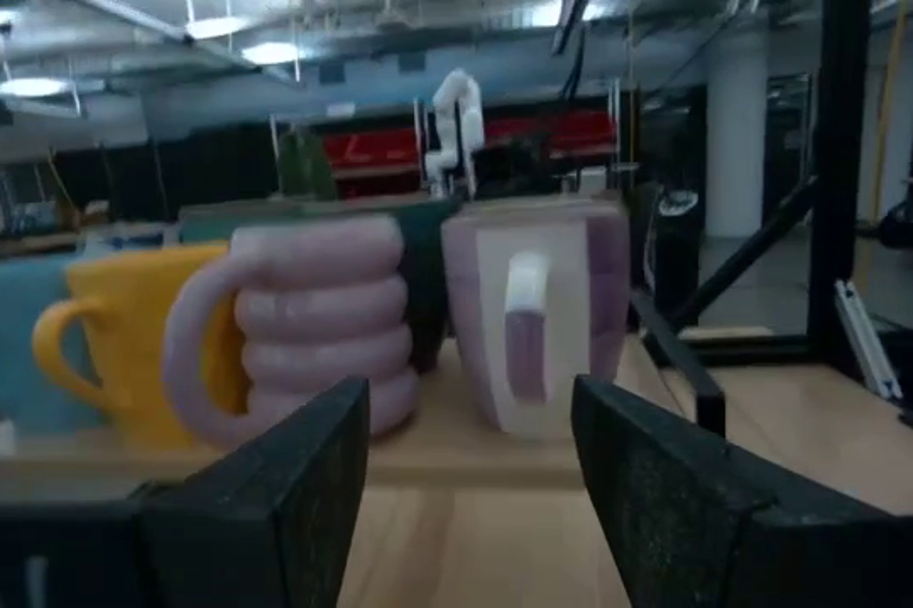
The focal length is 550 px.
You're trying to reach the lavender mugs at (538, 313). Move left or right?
right
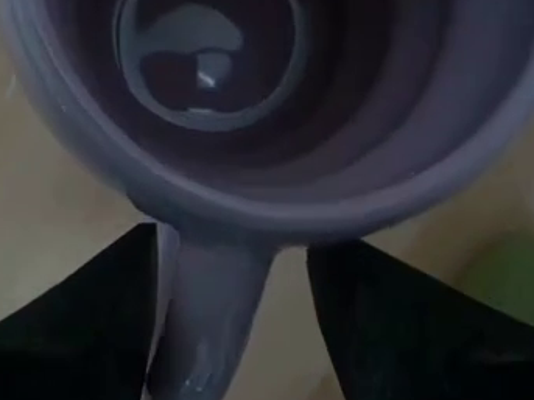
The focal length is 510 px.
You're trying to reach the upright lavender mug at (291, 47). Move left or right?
right
